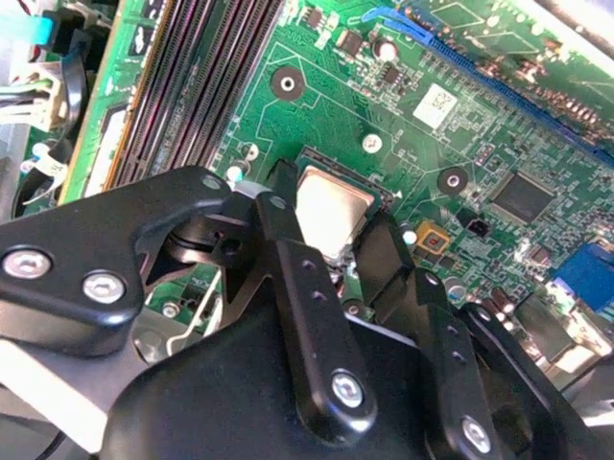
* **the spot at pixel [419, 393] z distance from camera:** 79 mm.
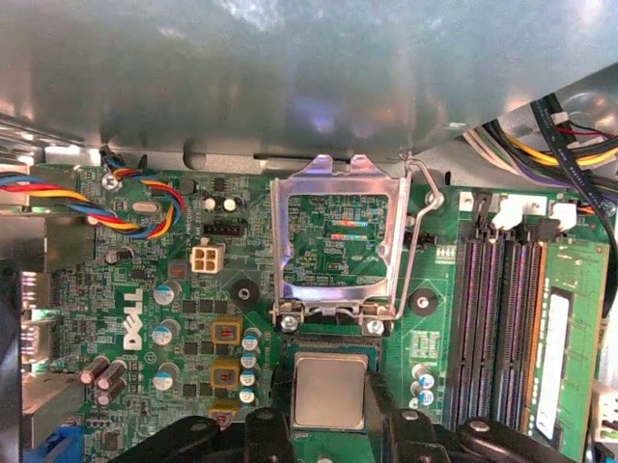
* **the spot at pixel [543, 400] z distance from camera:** 147 mm.
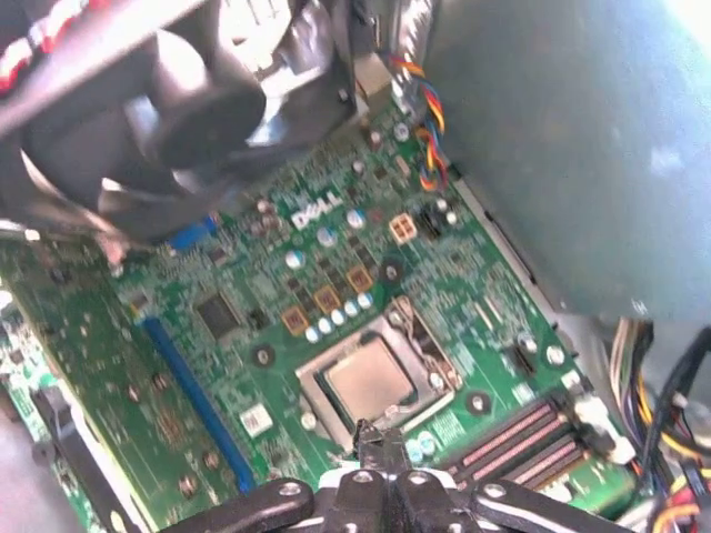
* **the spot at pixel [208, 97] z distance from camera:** 109 mm.
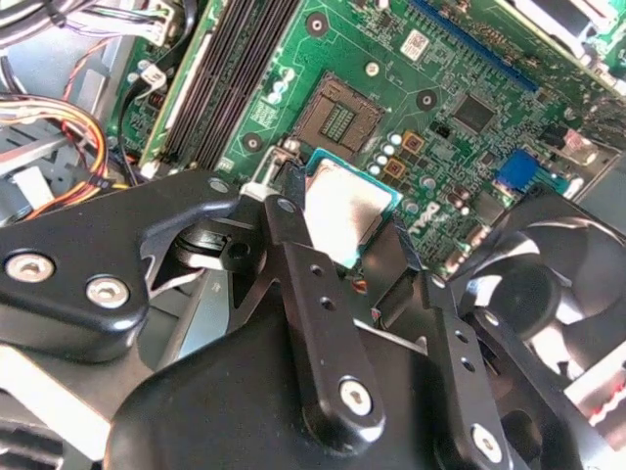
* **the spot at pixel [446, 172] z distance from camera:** 246 mm.
